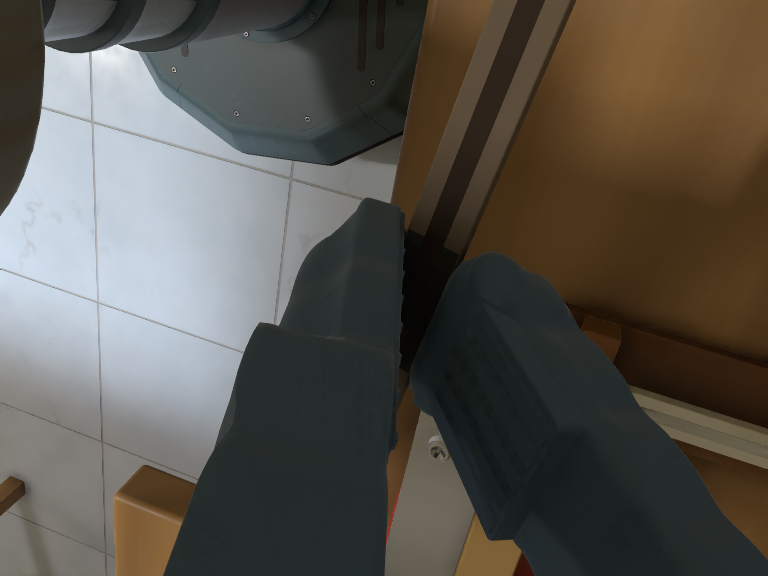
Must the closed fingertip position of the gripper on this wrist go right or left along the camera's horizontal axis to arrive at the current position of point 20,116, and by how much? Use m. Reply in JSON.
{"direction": "left", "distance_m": 0.166}

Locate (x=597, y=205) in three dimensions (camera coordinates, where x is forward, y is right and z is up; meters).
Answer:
(0.216, 0.067, 0.026)

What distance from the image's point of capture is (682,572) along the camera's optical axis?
8.5cm

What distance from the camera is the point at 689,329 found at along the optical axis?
223 millimetres

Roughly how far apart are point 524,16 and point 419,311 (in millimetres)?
58

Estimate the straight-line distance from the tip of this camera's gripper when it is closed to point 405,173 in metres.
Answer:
0.088

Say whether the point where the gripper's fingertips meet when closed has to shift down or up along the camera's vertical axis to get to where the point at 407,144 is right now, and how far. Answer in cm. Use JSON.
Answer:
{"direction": "up", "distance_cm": 4.4}

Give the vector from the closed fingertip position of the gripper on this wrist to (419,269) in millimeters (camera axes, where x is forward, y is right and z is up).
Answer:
(-15, 6, 0)

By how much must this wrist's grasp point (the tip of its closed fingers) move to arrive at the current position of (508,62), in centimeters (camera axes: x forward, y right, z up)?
(-3.6, 2.0, 3.4)

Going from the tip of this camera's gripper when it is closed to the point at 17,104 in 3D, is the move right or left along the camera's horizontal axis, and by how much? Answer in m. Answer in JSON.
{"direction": "left", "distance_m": 0.165}

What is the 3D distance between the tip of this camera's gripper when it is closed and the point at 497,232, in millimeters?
88

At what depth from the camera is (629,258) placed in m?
0.220

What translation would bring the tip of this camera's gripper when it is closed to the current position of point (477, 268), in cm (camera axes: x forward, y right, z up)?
(-2.4, 1.7, 0.0)

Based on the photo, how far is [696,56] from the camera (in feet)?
0.625

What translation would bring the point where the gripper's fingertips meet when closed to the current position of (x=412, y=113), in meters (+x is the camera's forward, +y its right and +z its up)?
(0.071, 0.009, 0.053)

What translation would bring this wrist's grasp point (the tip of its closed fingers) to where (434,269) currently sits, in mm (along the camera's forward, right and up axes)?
(-16, 9, 0)

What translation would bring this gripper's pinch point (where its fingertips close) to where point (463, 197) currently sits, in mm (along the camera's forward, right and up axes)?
(-24, 14, 13)

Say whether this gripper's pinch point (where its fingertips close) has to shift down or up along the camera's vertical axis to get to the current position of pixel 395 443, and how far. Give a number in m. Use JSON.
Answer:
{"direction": "down", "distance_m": 0.023}
